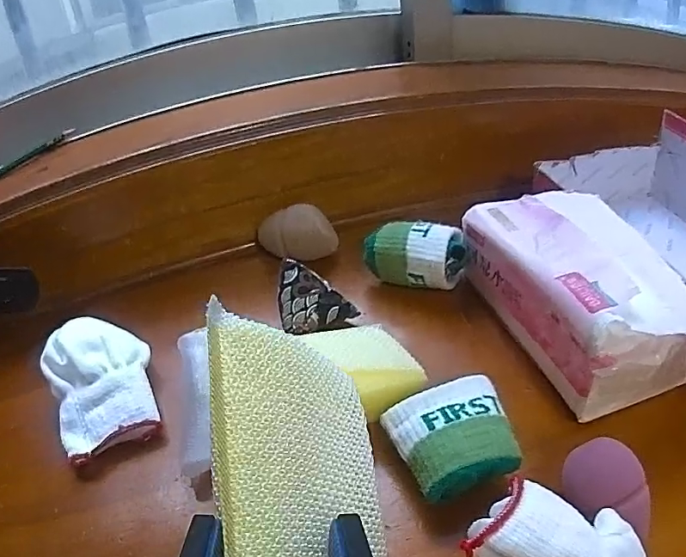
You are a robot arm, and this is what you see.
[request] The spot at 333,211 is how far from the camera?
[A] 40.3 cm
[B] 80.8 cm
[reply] [A] 40.3 cm
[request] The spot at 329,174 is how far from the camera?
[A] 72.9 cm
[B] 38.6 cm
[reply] [B] 38.6 cm
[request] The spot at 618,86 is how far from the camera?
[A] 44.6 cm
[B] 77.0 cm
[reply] [A] 44.6 cm
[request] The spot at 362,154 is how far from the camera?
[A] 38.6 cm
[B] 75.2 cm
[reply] [A] 38.6 cm
